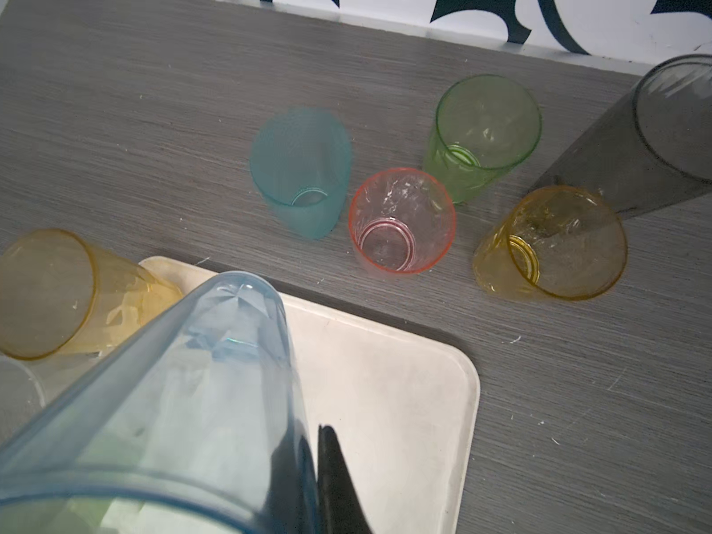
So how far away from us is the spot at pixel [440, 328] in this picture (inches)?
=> About 12.6 inches.
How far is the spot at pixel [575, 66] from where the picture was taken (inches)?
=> 15.1 inches from the camera.
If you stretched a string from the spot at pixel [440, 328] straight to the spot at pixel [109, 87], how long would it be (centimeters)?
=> About 51.5 centimeters apart.
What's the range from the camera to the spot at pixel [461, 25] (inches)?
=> Close to 15.7 inches.
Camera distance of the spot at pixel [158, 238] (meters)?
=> Somewhere near 0.332 meters.
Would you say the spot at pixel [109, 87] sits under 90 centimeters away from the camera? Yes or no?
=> Yes
